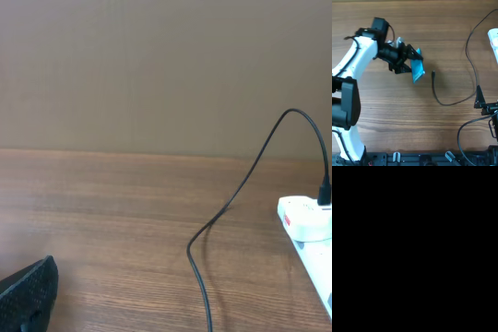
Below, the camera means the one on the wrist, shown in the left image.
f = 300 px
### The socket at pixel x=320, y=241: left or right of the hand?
Right

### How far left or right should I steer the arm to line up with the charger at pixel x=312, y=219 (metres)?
0.127 metres to the right

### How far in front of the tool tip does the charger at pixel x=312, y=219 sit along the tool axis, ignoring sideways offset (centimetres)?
21.7 centimetres

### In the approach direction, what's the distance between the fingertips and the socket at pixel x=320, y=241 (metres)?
0.210 metres

